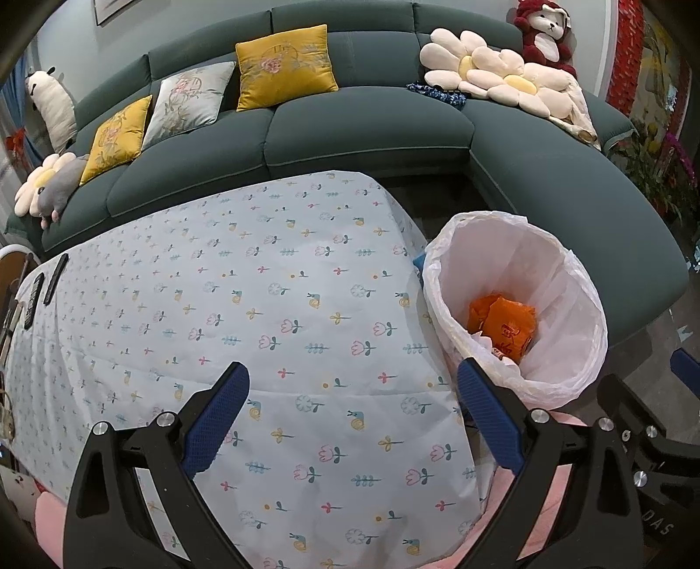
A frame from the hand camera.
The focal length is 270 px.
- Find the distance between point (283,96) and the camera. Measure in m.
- Roughly 0.876 m.
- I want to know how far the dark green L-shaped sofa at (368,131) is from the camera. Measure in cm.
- Roughly 72.9 cm.
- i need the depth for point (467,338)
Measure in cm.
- Roughly 22.3 cm.
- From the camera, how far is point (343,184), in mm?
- Roughly 427 mm.
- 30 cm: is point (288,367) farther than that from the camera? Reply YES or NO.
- NO.
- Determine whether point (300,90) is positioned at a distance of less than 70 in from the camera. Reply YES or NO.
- YES.
